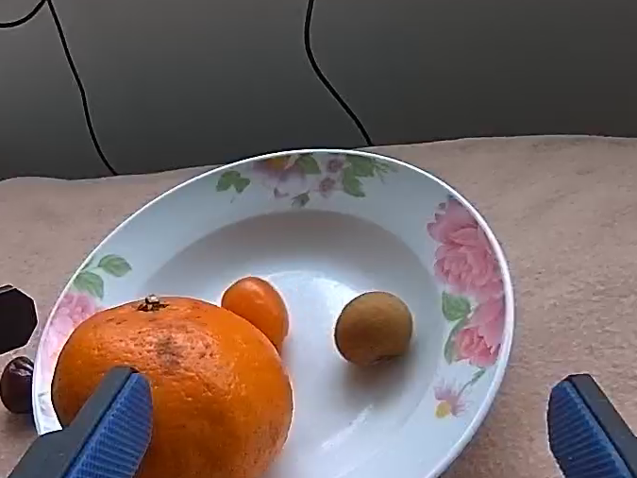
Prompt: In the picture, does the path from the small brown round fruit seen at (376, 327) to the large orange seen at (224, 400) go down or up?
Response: down

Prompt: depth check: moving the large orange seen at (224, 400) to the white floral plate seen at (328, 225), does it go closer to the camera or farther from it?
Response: farther

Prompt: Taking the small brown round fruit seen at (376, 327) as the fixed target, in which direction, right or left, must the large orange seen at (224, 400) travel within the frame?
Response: right

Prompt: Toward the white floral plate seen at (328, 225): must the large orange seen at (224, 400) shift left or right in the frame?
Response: right

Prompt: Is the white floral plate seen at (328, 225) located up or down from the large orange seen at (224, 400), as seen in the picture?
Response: up

